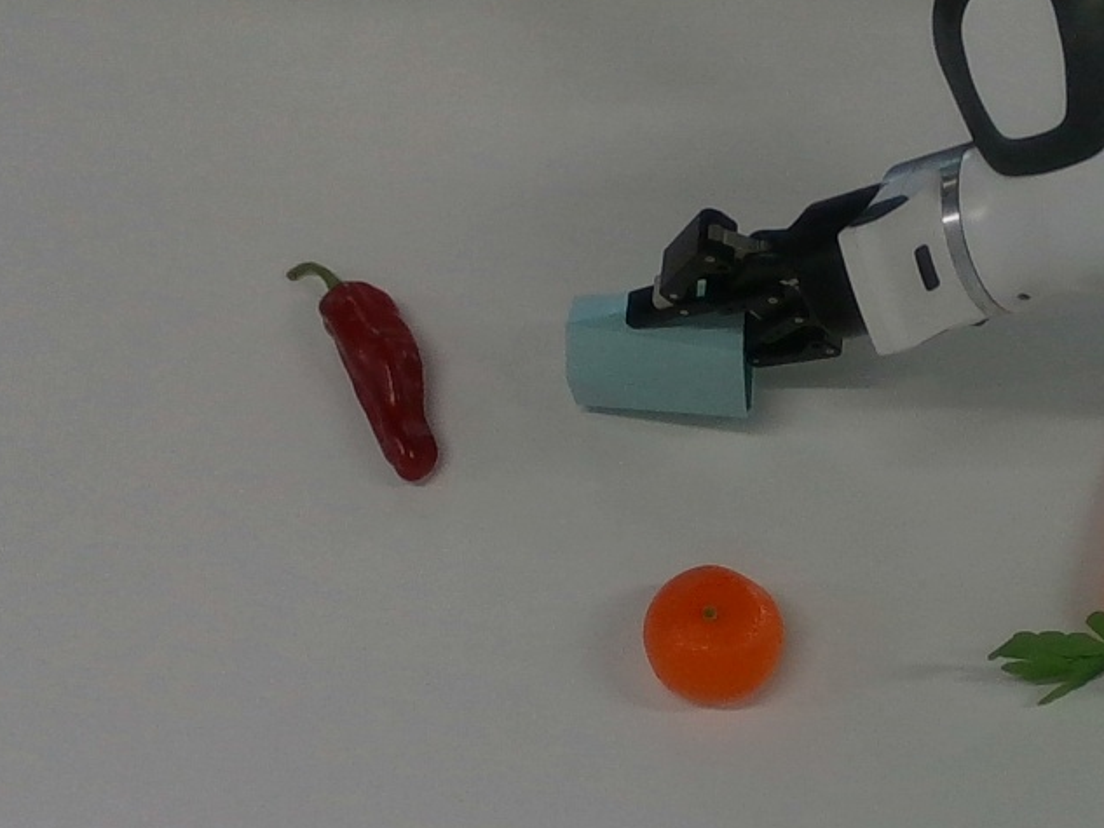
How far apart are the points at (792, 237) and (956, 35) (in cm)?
14.9
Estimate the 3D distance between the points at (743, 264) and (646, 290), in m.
0.08
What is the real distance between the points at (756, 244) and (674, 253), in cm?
5.4
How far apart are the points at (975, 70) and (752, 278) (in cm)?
17.9
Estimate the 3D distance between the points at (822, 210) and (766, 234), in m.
0.03
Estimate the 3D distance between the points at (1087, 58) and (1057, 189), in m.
0.06
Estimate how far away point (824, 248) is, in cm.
79.7
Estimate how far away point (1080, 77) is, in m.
0.68
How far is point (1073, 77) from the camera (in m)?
0.68
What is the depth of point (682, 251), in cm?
83.2
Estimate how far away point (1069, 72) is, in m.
0.68
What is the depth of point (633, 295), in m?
0.89
